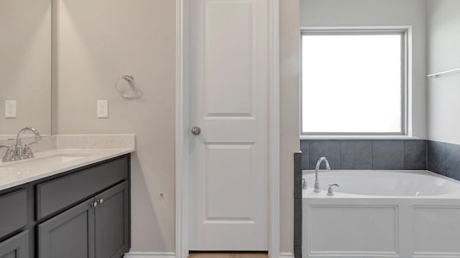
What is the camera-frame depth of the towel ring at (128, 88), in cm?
226.0
